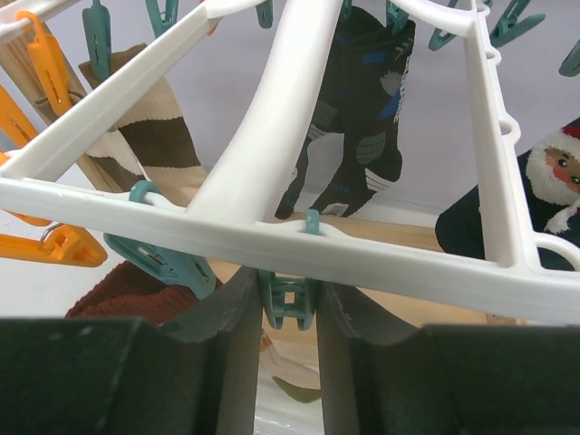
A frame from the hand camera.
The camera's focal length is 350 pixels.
Depth of pixel (264,249) from the viewer? Answer in a sentence.
I'd say 110 millimeters.
Depth of the teal clothespin at (288,297) from the viewer? Answer in a sentence.
I'd say 129 millimeters.
Depth of pixel (435,62) from the viewer? Answer in a sentence.
I'd say 496 millimeters.
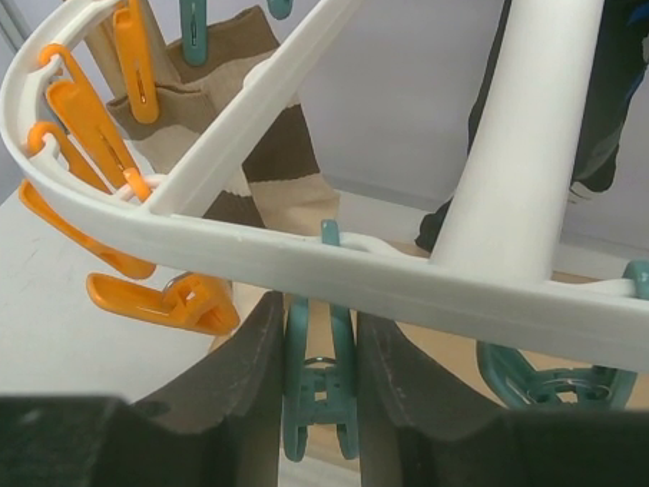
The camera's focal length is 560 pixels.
Depth of the teal clothespin at (323,387) from the viewer? Answer in a sentence.
I'd say 129 millimeters.
Depth of pixel (426,401) from the viewer? Answer in a sentence.
I'd say 81 millimeters.
Depth of pixel (265,257) from the viewer? Answer in a sentence.
I'd say 127 millimeters.
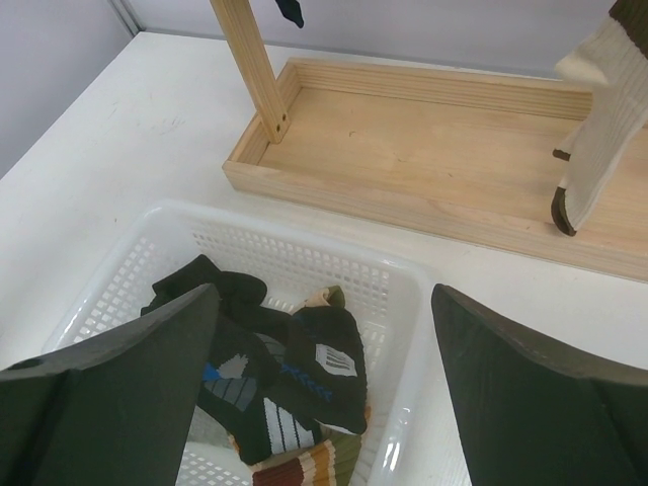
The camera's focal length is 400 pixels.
Depth of pixel (120,155) from the viewer? Answer in a sentence.
I'd say 680 millimeters.
Depth of the black sock at (304,374) from the viewer? Answer in a sentence.
I'd say 313 millimeters.
Depth of pixel (316,419) from the viewer? Answer in a sentence.
I'd say 309 millimeters.
